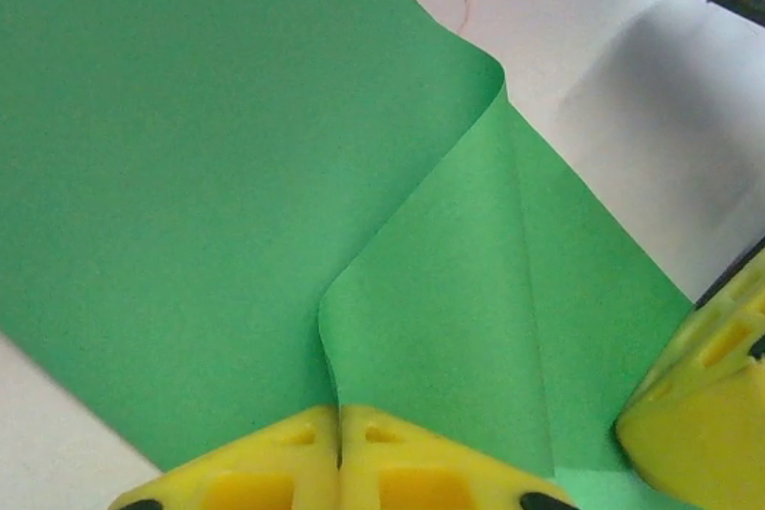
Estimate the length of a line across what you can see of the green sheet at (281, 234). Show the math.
Real size ≈ 9.8 cm
Edge pixels: (113, 426), (455, 37)
Apparent size = √((455 - 113)² + (426 - 37)²) = 518 px
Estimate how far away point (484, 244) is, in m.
0.10
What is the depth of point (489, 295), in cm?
9.9
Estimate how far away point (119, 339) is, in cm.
8.7
